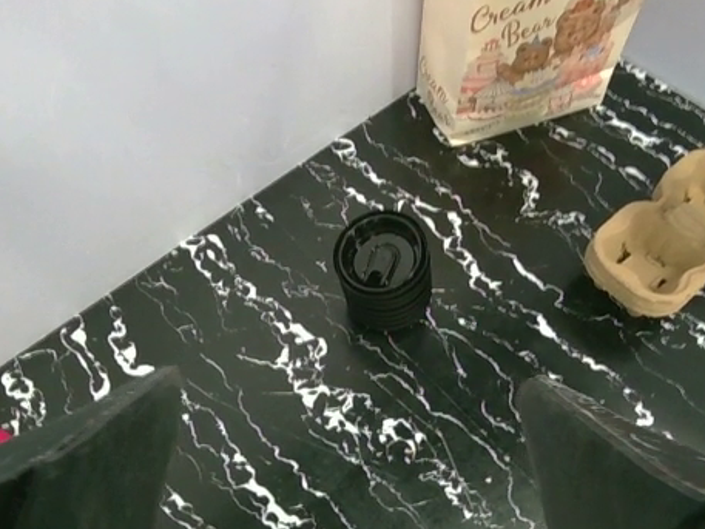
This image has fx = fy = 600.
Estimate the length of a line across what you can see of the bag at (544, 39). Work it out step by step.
Real size ≈ 23.1 cm
Opposite edges: (420, 39), (627, 39)
Size in the image = 627 − 420 = 207 px
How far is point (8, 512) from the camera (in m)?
0.075
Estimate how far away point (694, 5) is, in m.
0.735
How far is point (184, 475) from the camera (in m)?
0.561
